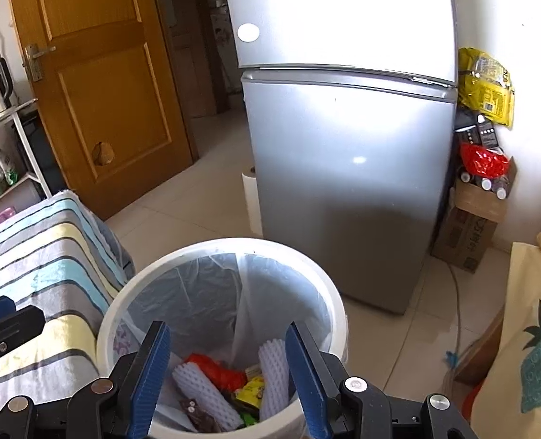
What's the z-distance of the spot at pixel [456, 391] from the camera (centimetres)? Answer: 54.5 centimetres
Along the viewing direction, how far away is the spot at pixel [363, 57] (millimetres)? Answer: 471 millimetres
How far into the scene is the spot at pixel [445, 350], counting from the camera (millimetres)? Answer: 649 millimetres
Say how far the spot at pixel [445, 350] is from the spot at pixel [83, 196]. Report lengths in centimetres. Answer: 156.3 centimetres
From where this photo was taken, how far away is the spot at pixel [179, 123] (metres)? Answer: 1.607 metres
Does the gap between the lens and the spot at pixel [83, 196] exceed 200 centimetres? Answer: no
